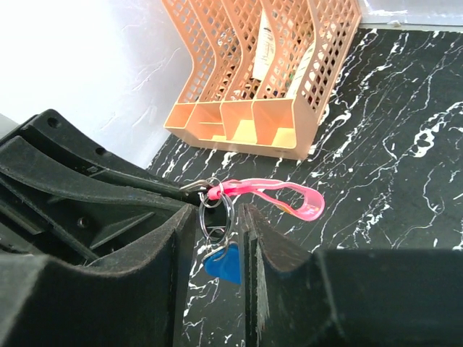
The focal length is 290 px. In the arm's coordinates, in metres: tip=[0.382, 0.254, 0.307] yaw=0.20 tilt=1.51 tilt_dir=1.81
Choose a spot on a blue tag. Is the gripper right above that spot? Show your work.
Blue tag: pixel (226, 267)
Where the gripper would land: (366, 299)
Offset right in the picture ≈ -0.012 m
Offset up in the picture ≈ -0.023 m (measured in the arm's xy plane; from this camera angle, the point appears above the landing spot)
Picture right, in the arm's axes = (cos(yaw), sin(yaw)) = (cos(0.20), sin(0.20)) = (0.980, 0.199)
Picture up, in the arm's axes = (-sin(yaw), cos(yaw)) = (-0.199, 0.980)
Move = offset right × picture right + offset up × picture up = -0.012 × (0.980, 0.199) + (-0.023) × (-0.199, 0.980) = (-0.007, -0.025) m
Goal = tip + move = (0.382, 0.254) + (-0.007, -0.025) = (0.375, 0.229) m
Length of the move = √((-0.007)² + (-0.025)²) = 0.026 m
Lined up (within 0.02 m)? 0.026 ≥ 0.02, so no
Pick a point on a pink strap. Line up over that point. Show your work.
Pink strap: pixel (232, 186)
Where the gripper would land: (366, 299)
Offset right in the picture ≈ 0.004 m
Offset up in the picture ≈ 0.018 m
Picture right, in the arm's axes = (cos(yaw), sin(yaw)) = (cos(0.20), sin(0.20)) = (0.980, 0.199)
Picture up, in the arm's axes = (-sin(yaw), cos(yaw)) = (-0.199, 0.980)
Move = offset right × picture right + offset up × picture up = 0.004 × (0.980, 0.199) + 0.018 × (-0.199, 0.980) = (0.000, 0.018) m
Goal = tip + move = (0.382, 0.254) + (0.000, 0.018) = (0.382, 0.272) m
Length of the move = √(0.000² + 0.018²) = 0.018 m
Lined up already (within 0.02 m)? 0.018 < 0.02, so yes
